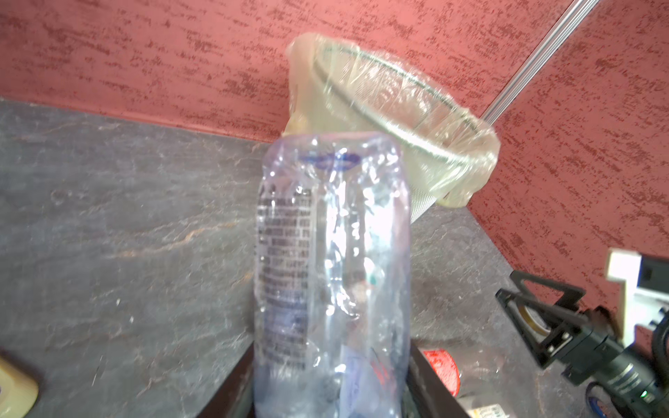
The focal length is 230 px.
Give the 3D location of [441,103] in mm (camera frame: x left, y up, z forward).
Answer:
(-188, 167, 403)

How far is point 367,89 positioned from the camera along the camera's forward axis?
42.1cm

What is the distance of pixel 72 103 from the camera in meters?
0.47

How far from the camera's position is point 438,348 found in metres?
0.42

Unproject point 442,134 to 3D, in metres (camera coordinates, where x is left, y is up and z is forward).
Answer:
(-0.184, 0.113, 0.392)

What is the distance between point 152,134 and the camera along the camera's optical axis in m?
0.48

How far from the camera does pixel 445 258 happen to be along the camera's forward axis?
0.59 m

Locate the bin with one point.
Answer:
[398,119]

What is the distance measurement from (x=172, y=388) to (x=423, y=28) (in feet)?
2.44

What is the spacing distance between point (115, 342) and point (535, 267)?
92.4cm

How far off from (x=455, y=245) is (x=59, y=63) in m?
0.92

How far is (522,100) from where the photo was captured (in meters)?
0.72

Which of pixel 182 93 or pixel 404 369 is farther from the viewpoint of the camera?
pixel 182 93

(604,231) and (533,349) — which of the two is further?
(604,231)

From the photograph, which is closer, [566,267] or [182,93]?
[182,93]

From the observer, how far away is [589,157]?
583 millimetres

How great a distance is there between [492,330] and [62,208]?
77.9 centimetres

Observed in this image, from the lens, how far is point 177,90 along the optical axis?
49.8cm

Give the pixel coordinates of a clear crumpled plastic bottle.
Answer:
(331,253)
